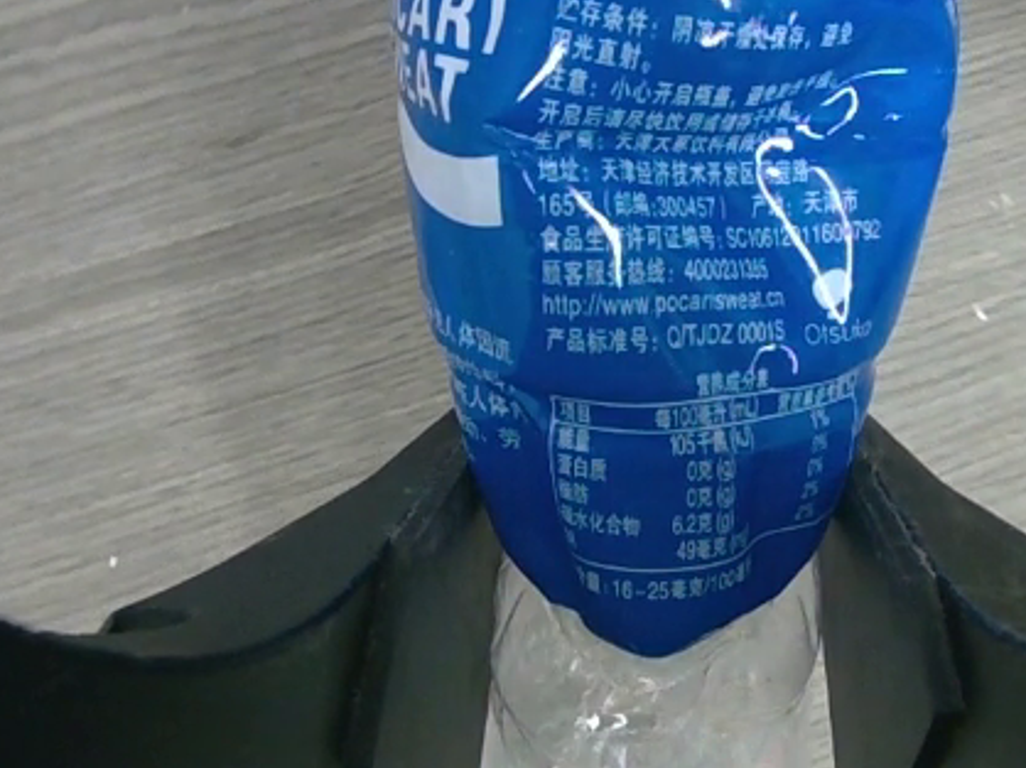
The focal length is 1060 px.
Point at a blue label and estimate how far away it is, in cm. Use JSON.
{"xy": [676, 109], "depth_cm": 9.2}
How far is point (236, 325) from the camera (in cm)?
19.8
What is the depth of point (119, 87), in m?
0.193
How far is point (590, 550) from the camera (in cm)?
10.3
